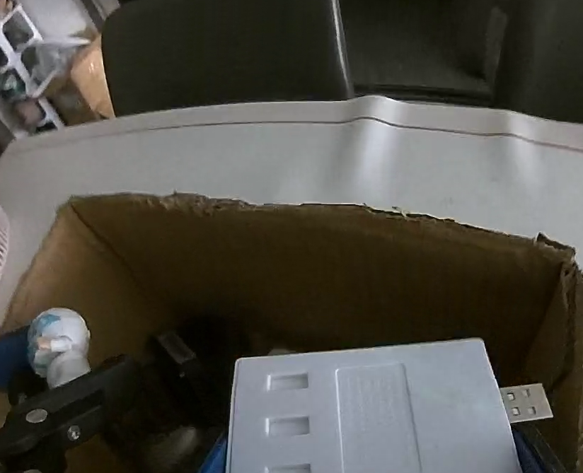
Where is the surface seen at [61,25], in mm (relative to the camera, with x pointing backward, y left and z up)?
(-1431, 943, 876)

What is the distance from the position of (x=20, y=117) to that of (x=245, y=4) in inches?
65.49

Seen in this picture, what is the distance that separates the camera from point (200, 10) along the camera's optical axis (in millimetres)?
468

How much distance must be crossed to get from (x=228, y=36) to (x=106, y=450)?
43.4 cm

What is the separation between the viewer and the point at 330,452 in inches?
3.84

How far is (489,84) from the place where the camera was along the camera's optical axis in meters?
1.412

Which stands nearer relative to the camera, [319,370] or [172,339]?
[319,370]

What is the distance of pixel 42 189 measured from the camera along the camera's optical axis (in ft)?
1.706

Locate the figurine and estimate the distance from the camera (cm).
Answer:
(61, 346), 14.2 cm

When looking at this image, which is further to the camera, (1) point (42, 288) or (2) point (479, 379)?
(1) point (42, 288)

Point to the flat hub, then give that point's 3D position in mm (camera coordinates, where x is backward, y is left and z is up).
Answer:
[364,441], at (-98, -17, -50)

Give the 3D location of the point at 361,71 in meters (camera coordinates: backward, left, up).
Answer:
(-1.620, -0.246, 0.656)

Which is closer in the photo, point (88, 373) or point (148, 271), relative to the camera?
point (88, 373)

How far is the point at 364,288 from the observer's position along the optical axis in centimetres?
17.7

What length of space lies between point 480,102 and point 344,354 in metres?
1.501

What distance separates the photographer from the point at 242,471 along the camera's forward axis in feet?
0.316

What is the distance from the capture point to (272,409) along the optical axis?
11.0 centimetres

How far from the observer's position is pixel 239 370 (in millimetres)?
122

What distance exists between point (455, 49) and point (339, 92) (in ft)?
4.053
